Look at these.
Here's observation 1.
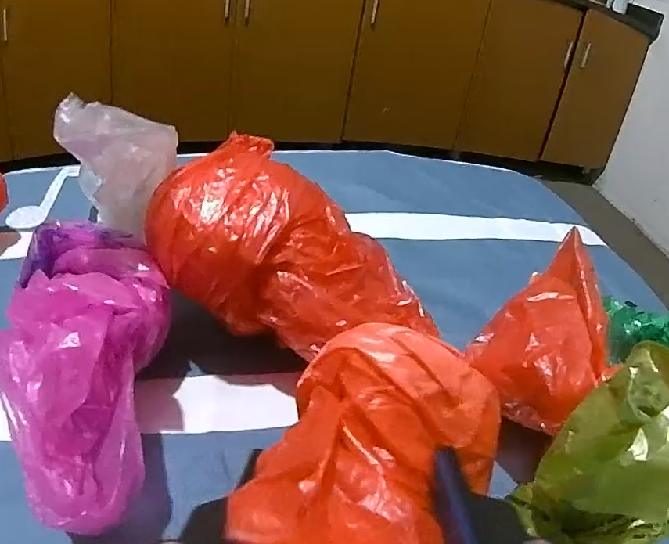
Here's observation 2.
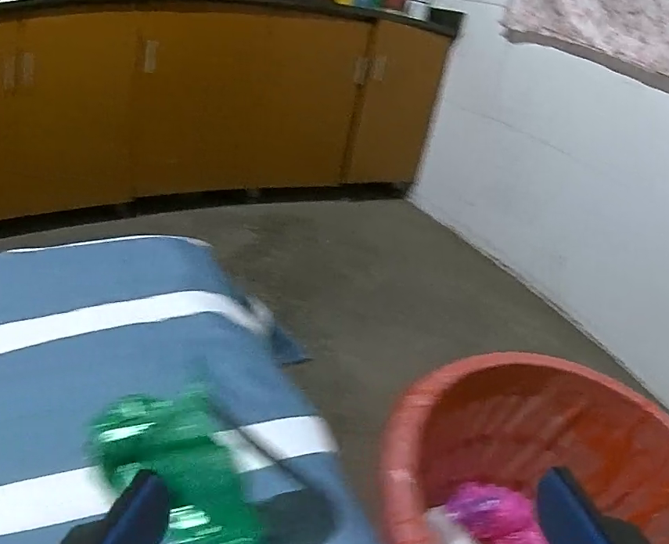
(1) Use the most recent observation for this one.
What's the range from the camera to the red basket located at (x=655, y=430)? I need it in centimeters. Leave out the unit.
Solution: 30.6
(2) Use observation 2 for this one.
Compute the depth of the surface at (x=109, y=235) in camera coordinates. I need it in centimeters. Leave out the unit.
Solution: 138.7
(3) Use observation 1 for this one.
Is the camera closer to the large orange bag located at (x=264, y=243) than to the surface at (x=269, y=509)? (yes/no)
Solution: no
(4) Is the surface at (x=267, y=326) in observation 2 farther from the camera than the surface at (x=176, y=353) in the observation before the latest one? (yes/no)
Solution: yes
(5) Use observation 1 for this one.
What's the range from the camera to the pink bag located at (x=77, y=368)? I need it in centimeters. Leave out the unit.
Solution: 12.3
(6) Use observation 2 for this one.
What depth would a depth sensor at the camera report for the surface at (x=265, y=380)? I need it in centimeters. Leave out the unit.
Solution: 27.0
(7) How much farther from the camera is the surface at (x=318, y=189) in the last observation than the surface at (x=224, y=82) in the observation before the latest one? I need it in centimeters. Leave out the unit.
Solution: 58.1
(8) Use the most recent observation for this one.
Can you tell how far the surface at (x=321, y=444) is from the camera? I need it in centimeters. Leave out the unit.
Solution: 23.4
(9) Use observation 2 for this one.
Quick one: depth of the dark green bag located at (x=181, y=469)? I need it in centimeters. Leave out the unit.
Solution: 15.0
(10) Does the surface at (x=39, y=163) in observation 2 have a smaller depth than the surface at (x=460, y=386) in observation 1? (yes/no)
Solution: no
